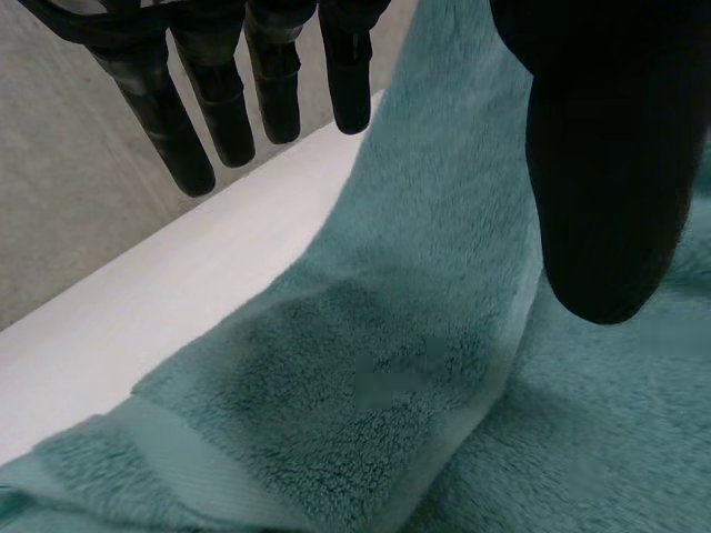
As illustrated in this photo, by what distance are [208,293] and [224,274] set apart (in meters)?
0.025

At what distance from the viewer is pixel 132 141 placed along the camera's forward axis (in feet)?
1.934

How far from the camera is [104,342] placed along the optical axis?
1.152 ft

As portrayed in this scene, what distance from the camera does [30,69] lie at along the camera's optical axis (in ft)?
1.681

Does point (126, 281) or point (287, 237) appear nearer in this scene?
point (287, 237)

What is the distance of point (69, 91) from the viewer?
0.538 m

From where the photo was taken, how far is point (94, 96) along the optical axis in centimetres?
55.5

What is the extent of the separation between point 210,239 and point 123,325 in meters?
0.136

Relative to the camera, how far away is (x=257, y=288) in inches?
12.38

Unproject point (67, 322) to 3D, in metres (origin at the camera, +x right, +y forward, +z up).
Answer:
(-0.294, 0.440, -0.053)

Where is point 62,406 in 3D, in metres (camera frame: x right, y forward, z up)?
(-0.196, 0.288, -0.091)

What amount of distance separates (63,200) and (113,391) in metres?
0.392

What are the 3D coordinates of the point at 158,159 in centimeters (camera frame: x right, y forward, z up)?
(-28.0, 61.2, 15.7)

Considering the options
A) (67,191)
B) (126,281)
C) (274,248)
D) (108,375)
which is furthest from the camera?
(67,191)

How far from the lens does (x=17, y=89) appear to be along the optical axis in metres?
0.509

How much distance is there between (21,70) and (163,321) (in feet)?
1.333

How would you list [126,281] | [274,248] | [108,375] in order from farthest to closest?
[126,281]
[274,248]
[108,375]

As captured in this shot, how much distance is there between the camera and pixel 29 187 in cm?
53.0

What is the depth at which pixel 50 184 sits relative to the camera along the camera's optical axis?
543 millimetres

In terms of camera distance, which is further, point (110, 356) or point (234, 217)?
point (234, 217)

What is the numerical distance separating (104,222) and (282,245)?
36.3 centimetres

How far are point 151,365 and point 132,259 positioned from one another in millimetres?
313
